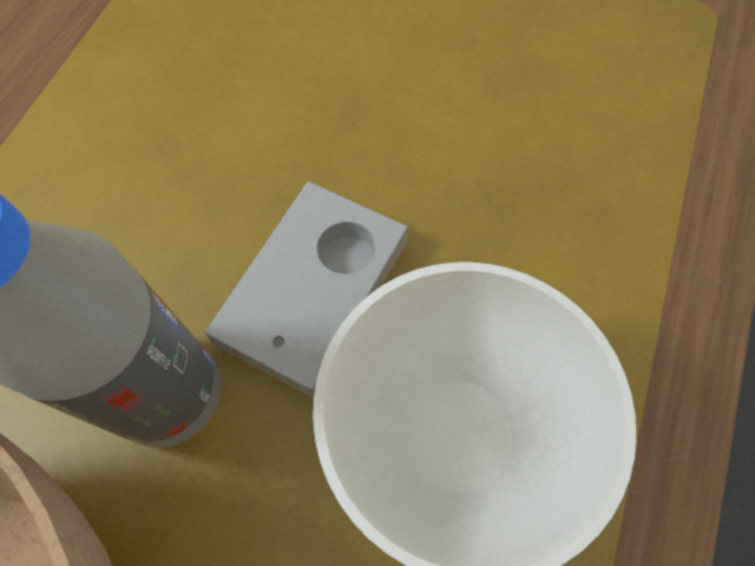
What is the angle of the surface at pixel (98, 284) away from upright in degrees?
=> 24
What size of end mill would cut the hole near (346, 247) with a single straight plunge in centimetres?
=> 3.0
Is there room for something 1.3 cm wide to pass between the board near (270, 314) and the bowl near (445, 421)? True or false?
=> true
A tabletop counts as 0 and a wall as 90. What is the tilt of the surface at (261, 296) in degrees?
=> 0
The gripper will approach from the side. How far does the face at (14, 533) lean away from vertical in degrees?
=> 90
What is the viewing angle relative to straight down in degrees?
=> 24
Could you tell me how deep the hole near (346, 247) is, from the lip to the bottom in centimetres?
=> 1.6
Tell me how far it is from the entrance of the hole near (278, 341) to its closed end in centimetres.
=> 0.4
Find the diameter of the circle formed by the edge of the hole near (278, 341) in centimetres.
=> 0.6
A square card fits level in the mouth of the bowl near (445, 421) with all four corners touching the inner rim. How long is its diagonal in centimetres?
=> 11.2
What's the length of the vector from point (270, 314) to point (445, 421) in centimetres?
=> 9.7
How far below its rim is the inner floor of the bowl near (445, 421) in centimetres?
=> 6.0
